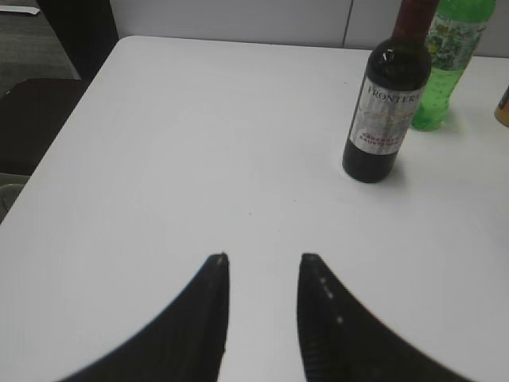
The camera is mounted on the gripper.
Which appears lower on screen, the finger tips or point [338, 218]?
The finger tips.
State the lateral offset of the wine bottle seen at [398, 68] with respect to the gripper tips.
Right: 12.3 cm.
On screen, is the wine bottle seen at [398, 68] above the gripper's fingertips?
Yes.
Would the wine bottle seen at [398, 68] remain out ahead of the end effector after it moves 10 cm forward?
Yes.
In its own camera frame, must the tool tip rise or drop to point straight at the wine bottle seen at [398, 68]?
Up.
